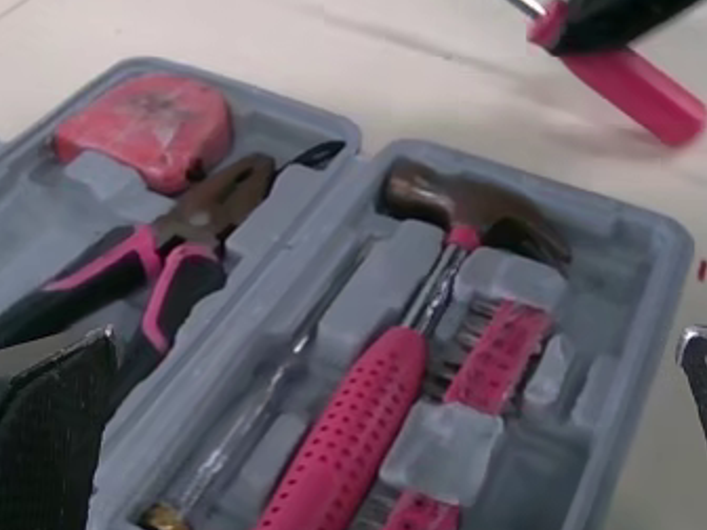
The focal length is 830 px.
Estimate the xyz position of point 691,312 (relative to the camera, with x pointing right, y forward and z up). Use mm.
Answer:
(119, 294, -17)

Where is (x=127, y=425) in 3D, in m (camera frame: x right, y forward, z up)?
(-0.064, 0.231, -0.045)

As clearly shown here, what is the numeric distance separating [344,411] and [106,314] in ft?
0.299

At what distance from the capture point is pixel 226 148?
331 millimetres

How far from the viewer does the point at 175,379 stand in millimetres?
242

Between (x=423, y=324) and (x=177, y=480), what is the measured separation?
9.2 cm

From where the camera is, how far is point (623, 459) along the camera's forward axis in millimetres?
228

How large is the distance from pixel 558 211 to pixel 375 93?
0.111 meters

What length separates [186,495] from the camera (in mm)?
222

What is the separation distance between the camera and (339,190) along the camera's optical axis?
0.304 meters

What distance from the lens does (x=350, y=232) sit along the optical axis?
0.294 meters

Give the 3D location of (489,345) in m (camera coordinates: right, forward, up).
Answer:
(0.042, 0.256, -0.025)

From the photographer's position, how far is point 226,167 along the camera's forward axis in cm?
32.7

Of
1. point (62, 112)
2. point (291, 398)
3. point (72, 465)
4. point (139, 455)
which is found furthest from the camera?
point (62, 112)

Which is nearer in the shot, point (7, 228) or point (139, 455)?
point (139, 455)

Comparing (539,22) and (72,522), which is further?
(539,22)

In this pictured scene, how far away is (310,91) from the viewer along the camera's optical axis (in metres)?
0.374

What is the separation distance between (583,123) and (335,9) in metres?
0.144

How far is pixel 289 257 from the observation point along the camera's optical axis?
279 mm

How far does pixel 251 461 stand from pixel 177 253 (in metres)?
0.081

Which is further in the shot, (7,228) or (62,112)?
(62,112)

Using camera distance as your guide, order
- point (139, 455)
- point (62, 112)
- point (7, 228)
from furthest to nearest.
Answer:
point (62, 112), point (7, 228), point (139, 455)

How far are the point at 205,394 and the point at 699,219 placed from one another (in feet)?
0.682
